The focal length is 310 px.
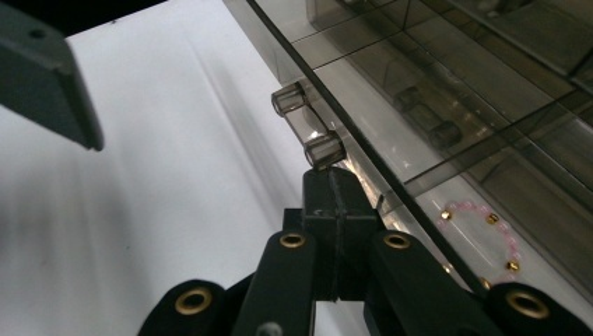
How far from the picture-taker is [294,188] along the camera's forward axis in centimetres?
15.5

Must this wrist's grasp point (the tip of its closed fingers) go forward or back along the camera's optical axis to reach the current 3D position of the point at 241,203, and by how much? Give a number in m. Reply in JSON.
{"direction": "forward", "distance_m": 0.042}

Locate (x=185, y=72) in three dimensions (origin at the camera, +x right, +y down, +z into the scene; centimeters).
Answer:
(-7.7, -6.6, 21.0)

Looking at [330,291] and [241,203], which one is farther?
[241,203]

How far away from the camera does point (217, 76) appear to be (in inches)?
8.01

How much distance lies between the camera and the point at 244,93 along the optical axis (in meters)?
0.19

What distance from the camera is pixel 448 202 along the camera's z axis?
0.12 metres

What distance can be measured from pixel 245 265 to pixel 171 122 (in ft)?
0.34

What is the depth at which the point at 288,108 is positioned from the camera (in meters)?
0.09

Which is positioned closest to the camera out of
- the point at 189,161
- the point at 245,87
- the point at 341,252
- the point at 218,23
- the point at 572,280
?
the point at 341,252

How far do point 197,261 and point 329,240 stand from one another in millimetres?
96

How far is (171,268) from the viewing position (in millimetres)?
142

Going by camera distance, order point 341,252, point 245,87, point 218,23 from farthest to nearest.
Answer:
point 218,23
point 245,87
point 341,252

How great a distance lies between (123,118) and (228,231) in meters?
0.11

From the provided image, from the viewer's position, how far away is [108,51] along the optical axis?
23.2cm

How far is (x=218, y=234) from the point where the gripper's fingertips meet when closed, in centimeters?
6.4

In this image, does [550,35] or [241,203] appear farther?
[241,203]

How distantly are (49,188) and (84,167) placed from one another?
2.2 cm

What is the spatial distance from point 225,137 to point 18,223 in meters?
0.12

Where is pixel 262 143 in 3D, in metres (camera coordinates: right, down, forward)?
(-0.019, -0.014, 0.171)

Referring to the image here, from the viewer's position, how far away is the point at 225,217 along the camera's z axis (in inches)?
5.97

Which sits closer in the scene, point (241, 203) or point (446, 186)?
point (446, 186)

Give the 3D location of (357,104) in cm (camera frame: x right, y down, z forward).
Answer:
(3.5, -3.6, 17.2)

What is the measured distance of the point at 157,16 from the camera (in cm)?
24.7

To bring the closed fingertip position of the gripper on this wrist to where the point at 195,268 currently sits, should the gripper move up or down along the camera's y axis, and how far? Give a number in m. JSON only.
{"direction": "down", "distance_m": 0.040}

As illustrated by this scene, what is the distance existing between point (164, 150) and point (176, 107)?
33mm

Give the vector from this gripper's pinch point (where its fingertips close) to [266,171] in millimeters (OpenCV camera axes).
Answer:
(-25, -5, 50)
